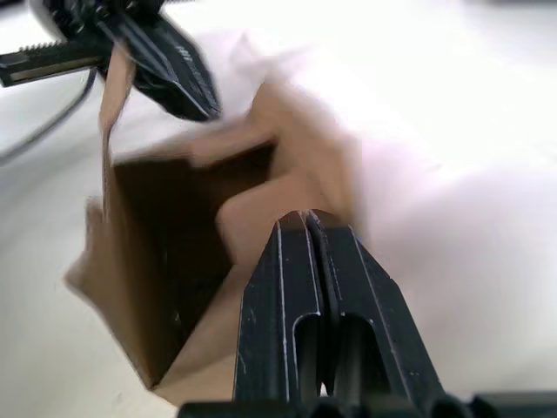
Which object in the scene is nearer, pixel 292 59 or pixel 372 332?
pixel 372 332

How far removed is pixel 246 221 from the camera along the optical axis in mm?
112

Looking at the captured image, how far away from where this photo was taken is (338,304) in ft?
0.201

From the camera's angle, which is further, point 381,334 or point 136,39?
point 136,39

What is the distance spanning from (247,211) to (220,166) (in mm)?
34

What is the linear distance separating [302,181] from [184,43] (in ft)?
0.296

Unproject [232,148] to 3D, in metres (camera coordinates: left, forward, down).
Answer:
(0.019, 0.135, -0.023)

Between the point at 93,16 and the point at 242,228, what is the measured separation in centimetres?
12.8

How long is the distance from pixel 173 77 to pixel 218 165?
0.042m

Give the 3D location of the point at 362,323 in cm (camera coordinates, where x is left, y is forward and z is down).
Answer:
(-1.4, 5.9, 2.0)

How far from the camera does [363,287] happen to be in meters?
0.065

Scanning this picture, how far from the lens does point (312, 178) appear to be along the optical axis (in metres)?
0.119

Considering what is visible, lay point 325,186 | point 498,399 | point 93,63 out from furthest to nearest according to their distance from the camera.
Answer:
point 93,63 > point 325,186 > point 498,399

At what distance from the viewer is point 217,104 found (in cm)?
13.6

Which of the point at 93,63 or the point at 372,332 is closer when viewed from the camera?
the point at 372,332

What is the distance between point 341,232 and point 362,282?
0.048ft

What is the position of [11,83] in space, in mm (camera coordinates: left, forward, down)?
(120, 150, -56)

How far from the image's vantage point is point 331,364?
64 millimetres

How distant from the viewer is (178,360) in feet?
0.301

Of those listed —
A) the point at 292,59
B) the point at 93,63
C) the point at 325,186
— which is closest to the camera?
the point at 325,186

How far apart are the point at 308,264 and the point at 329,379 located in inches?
0.87

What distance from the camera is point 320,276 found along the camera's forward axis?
68 mm

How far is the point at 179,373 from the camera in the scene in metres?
0.088
